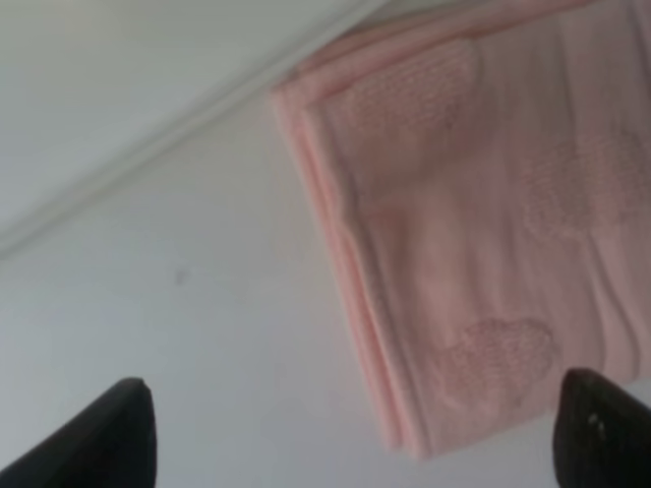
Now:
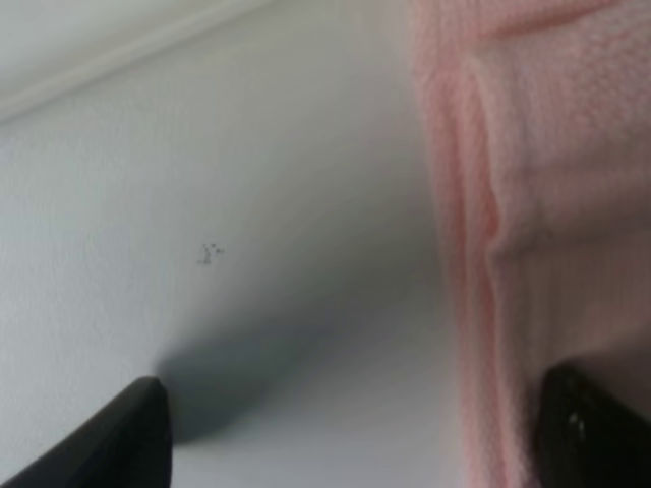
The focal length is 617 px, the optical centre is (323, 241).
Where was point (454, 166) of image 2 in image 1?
[314, 193]
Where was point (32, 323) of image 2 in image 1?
[88, 331]
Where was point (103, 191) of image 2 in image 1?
[121, 243]
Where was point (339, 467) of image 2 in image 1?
[290, 393]
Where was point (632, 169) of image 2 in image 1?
[403, 175]
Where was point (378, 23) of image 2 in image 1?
[256, 125]
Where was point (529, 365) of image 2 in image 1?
[381, 298]
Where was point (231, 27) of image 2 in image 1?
[178, 141]
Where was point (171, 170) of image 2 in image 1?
[158, 224]
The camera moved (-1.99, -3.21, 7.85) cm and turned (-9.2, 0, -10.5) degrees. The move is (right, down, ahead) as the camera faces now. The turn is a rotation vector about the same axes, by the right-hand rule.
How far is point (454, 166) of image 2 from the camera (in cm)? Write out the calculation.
Match in image 1: (314, 193)
Lens distortion: small
With the camera's turn undone = (314, 193) rotated by (9.2, 0, 10.5) degrees = (332, 91)
Parallax in x = 332 - 454 = -122 px
Pixels from centre = 332 - 323 = 9 px
Depth = (focal length * move right - pixels from centre * move ahead) / parallax = (617 * (-1.99) - 9 * 7.85) / (-122) = (-1227.83 - 70.65) / (-122) = -1298.48 / (-122) = 10.6 cm
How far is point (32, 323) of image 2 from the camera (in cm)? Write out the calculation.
Match in image 1: (88, 331)
Lens distortion: small
With the camera's turn undone = (88, 331) rotated by (9.2, 0, 10.5) degrees = (86, 188)
Parallax in y = 188 - 323 = -135 px
Pixels from centre = 188 - 241 = -53 px
Depth = (focal length * move down - pixels from centre * move ahead) / parallax = (617 * (-3.21) - (-53) * 7.85) / (-135) = (-1980.57 - (-416.05)) / (-135) = -1564.52 / (-135) = 11.6 cm
